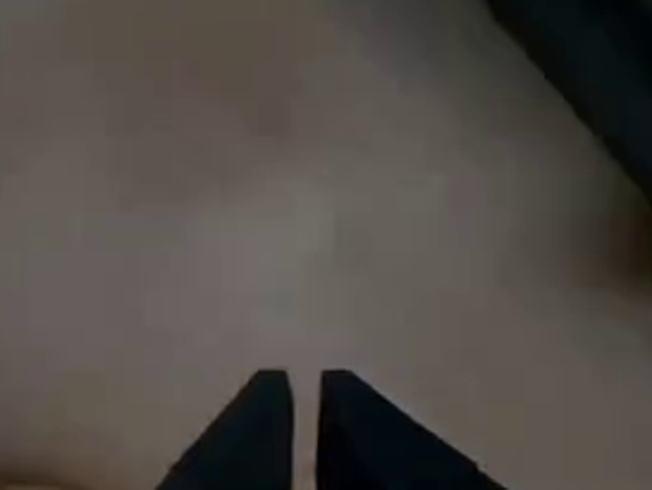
closer one? point (486, 448) / point (512, 92)
Tell me briefly.
Between point (486, 448) and point (512, 92), the lens is nearest to point (512, 92).
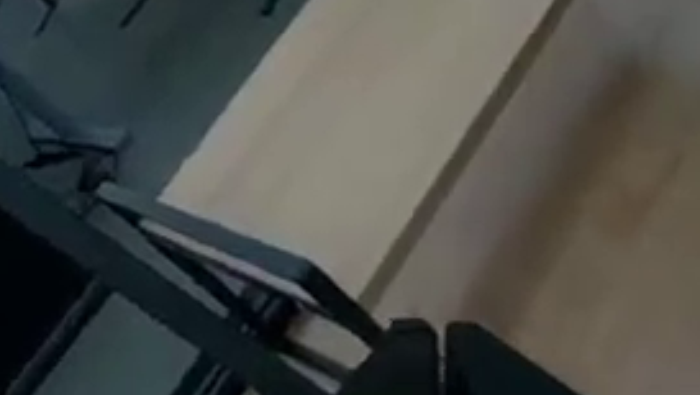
closer one? point (39, 132) / point (434, 162)
Tell me briefly.
Between point (39, 132) and point (434, 162), the lens is nearest to point (434, 162).
